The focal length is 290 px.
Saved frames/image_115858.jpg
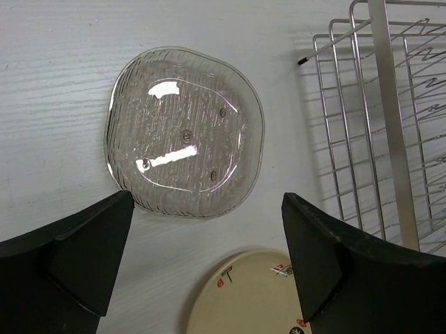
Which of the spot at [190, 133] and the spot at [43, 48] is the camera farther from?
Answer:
the spot at [190, 133]
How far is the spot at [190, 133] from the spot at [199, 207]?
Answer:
about 6.8 centimetres
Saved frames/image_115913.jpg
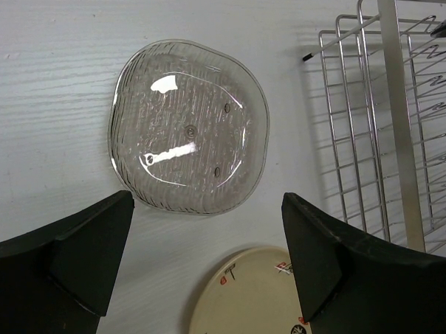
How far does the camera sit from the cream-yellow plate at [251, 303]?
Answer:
about 29.0 centimetres
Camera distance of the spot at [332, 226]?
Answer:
about 9.6 centimetres
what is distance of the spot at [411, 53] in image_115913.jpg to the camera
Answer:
about 42.5 centimetres
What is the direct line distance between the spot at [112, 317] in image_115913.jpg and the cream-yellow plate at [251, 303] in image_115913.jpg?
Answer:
about 13.4 centimetres
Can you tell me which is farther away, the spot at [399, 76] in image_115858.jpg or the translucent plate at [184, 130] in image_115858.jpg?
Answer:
the spot at [399, 76] in image_115858.jpg
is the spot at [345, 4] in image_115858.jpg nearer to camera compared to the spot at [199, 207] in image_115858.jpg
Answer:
no
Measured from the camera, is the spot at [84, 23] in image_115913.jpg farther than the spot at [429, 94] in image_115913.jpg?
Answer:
no
